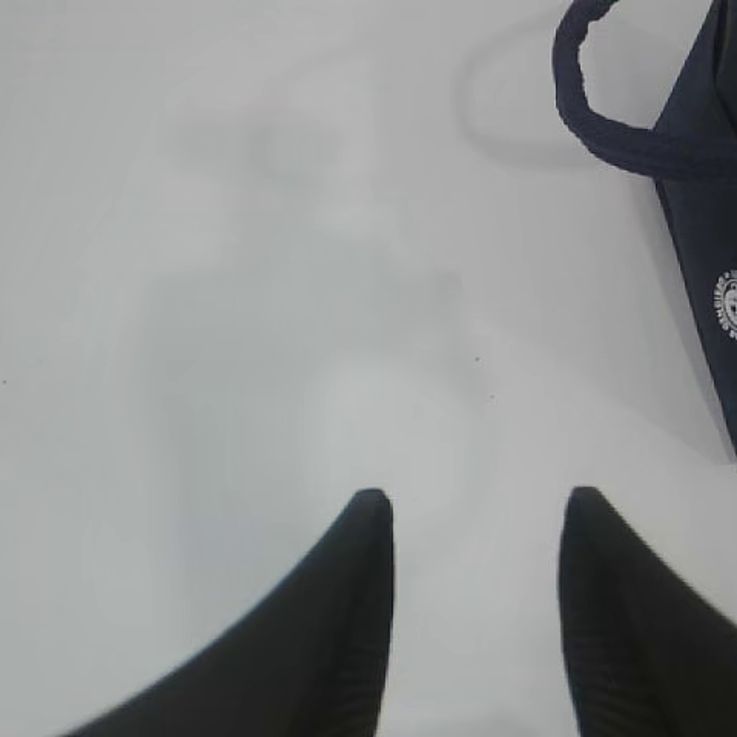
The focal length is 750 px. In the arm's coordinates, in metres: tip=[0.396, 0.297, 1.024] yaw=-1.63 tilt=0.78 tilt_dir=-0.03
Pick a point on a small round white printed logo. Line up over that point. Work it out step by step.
Small round white printed logo: at (734, 295)
Going straight down, the gripper lands at: (482, 631)
Error right in the picture ≈ 0.120 m
Error up in the picture ≈ 0.147 m
Picture right, in the arm's axes = (cos(yaw), sin(yaw)) = (cos(-1.63), sin(-1.63)) = (-0.059, -0.998)
Picture up, in the arm's axes = (-sin(yaw), cos(yaw)) = (0.998, -0.059)
Move = error right · picture right + error up · picture up = 0.120 · (-0.059, -0.998) + 0.147 · (0.998, -0.059) = (0.140, -0.128) m
Target = tip + move = (0.396, 0.297) + (0.140, -0.128) = (0.536, 0.169) m
Length of the move = √(0.140² + (-0.128)²) = 0.190 m
Lined up before the move (within 0.02 m)? 0.190 ≥ 0.02, so no
